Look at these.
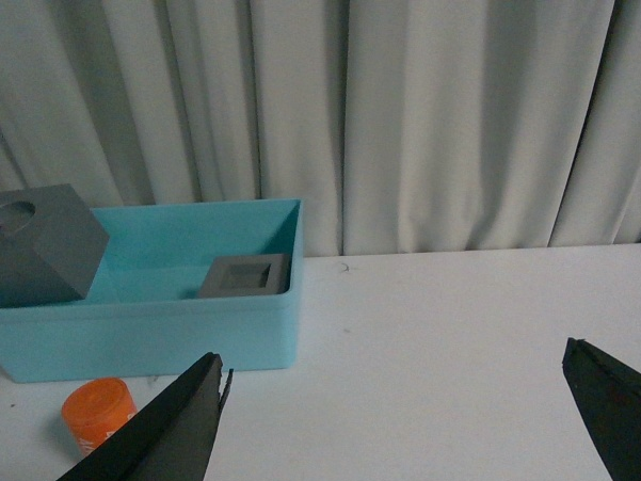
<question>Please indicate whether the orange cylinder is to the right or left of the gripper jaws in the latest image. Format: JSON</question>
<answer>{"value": "left"}</answer>
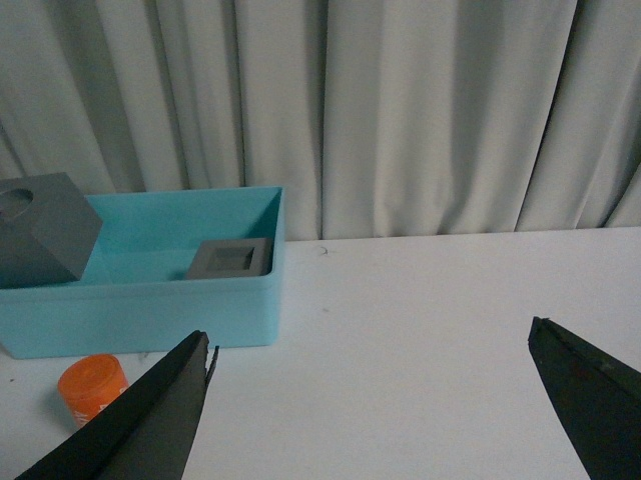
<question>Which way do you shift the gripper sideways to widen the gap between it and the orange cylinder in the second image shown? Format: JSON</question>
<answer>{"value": "right"}</answer>
